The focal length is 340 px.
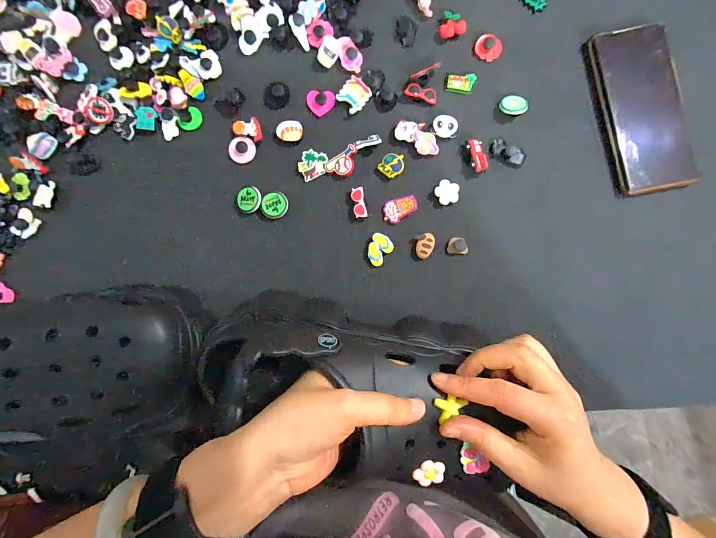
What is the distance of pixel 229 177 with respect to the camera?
339mm

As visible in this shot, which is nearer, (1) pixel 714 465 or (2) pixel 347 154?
(2) pixel 347 154

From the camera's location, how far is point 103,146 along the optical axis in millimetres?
348

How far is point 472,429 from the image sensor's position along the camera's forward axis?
228mm

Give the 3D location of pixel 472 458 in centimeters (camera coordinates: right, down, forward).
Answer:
(8.3, 13.6, 24.3)

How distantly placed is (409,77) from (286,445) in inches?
13.28

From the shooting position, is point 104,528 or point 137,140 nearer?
point 104,528

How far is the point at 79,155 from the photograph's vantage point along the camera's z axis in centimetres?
34.8

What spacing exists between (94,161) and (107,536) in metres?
0.33

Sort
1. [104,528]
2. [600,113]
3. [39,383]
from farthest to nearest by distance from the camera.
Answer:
[600,113]
[39,383]
[104,528]

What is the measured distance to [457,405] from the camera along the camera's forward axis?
239 millimetres

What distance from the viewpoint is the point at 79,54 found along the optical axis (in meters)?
0.35

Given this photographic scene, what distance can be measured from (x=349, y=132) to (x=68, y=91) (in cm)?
29.2

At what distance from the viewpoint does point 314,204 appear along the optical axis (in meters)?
0.34

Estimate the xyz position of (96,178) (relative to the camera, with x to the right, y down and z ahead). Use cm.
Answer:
(-26.2, -9.1, 34.6)

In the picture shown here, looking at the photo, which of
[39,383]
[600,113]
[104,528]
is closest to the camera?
[104,528]

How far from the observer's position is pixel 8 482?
2.287 feet

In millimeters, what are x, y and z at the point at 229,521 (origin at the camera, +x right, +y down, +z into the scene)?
(-73, 144, 196)

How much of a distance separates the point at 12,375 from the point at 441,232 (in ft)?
1.17

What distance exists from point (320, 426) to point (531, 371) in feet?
0.47

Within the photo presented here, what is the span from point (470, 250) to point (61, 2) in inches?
19.32

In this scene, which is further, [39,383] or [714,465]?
[714,465]

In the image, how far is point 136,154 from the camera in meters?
0.35
